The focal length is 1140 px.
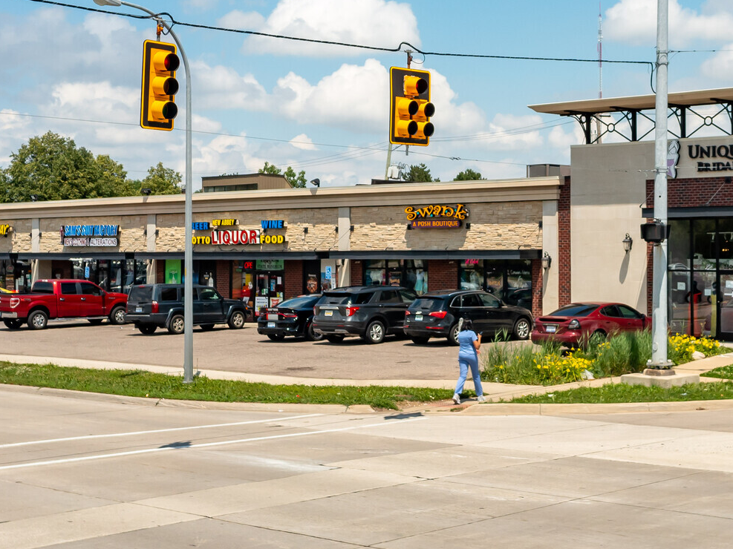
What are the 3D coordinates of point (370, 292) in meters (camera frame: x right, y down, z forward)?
(0.18, 0.59, 37.20)

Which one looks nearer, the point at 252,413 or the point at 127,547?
the point at 127,547

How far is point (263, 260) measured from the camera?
50051mm

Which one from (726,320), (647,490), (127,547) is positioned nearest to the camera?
(127,547)

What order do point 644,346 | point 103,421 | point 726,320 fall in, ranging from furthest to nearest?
point 726,320, point 644,346, point 103,421

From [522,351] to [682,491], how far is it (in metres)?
13.7

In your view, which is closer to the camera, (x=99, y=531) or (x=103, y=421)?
(x=99, y=531)

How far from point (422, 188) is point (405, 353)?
1123cm

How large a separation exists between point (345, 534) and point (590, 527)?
235cm

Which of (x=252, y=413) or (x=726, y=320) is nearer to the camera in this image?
(x=252, y=413)

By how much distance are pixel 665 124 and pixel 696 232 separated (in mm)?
10901

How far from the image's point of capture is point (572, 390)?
23457mm

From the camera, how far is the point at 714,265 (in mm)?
32773

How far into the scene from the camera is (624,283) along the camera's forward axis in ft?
114

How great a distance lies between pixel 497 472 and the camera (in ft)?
47.1

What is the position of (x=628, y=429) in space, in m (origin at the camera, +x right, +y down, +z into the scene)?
(4.32, 2.57, 18.48)

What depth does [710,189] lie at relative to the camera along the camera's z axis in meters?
32.5

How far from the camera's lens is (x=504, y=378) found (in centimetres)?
2550

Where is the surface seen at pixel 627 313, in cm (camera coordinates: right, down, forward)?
(733, 111, 3140)

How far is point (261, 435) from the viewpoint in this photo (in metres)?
18.6

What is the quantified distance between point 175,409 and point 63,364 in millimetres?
9274

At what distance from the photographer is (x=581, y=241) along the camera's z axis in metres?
36.1

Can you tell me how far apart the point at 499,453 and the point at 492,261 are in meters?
24.9
